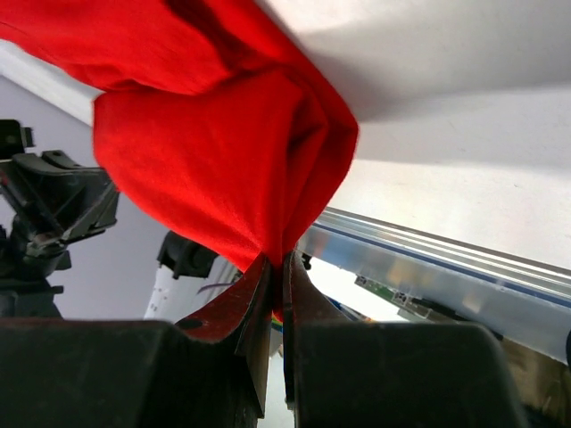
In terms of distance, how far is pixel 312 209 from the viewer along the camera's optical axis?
0.15 metres

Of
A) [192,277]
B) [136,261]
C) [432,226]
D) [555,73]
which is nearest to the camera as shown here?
[555,73]

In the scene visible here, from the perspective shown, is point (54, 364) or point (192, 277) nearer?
point (54, 364)

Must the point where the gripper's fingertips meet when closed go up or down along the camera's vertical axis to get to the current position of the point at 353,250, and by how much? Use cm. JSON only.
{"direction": "down", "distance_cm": 3.7}

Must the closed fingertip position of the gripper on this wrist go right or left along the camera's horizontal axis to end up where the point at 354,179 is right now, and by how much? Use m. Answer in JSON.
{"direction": "right", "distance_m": 0.046}

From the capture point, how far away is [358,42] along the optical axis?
106 mm

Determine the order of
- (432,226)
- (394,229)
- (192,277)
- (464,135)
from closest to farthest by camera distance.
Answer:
(464,135), (432,226), (394,229), (192,277)

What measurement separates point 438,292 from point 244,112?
0.46m

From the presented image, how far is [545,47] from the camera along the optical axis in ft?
0.26

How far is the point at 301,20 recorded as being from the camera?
0.11 m

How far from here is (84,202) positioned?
1.098 ft

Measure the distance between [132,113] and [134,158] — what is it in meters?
0.03

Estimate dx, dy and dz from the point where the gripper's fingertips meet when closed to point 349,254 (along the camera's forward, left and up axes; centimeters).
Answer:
(45.1, -10.2, -5.3)

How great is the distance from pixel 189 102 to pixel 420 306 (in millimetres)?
667

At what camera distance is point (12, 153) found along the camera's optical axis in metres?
0.37

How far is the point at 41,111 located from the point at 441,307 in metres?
0.84

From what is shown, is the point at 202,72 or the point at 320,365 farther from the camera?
the point at 202,72

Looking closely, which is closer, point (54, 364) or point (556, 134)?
point (54, 364)

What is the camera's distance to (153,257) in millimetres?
832

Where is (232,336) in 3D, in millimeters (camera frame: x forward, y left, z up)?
(58, 10, -21)

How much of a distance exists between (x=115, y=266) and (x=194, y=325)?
2.669ft

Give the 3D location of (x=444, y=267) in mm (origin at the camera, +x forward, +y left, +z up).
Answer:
(321, -140, -51)

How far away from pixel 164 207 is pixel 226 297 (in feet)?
0.38

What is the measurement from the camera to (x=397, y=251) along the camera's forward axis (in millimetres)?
359

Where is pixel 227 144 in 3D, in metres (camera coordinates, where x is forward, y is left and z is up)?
(0.153, 0.028, 0.030)

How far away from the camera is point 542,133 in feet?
0.34

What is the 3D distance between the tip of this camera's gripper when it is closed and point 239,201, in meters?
0.03
